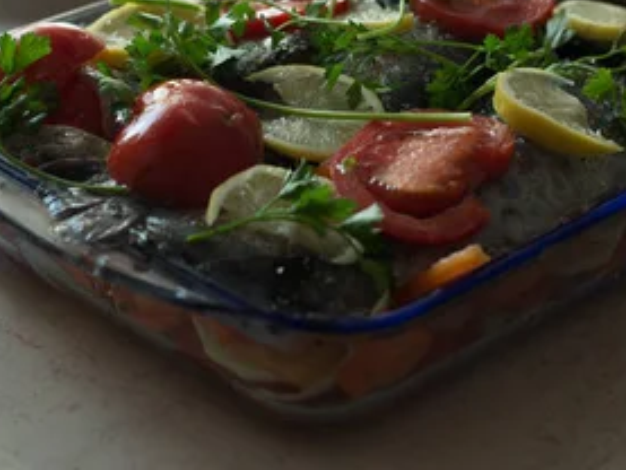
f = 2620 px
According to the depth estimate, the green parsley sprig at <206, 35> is 1029 millimeters from the camera.
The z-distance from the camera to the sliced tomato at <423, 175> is 944 millimeters.
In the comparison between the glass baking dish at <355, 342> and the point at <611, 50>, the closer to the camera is the glass baking dish at <355, 342>.
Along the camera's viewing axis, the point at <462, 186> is 944 millimeters out.
